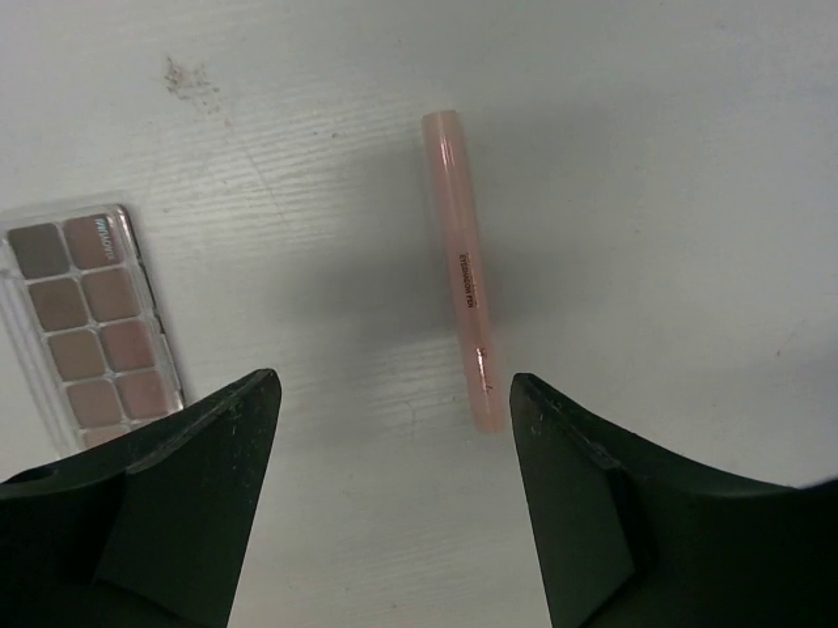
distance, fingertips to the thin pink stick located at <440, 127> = 4 in
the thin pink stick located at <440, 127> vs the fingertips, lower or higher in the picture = higher
